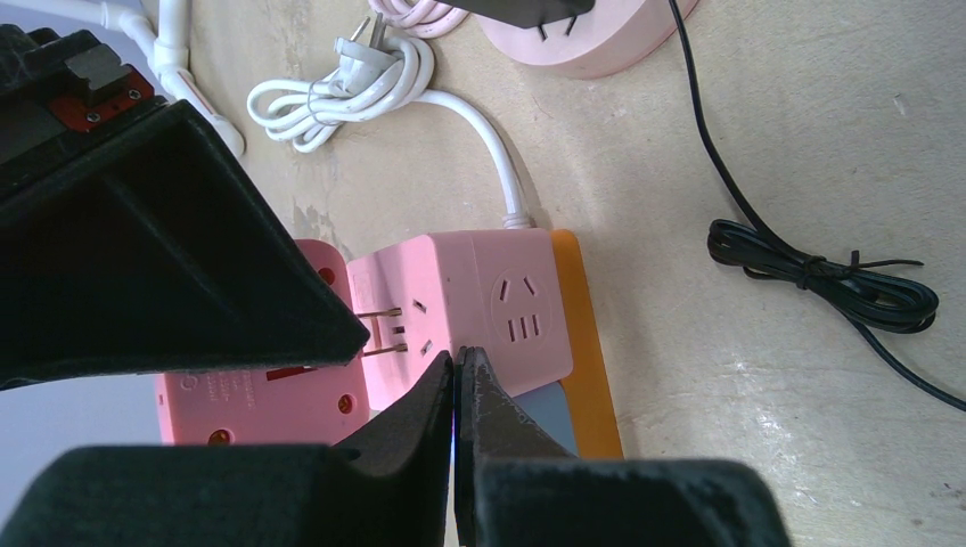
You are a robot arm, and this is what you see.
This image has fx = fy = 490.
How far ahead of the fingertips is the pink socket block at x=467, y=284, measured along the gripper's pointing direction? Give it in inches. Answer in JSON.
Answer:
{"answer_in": 0.9}
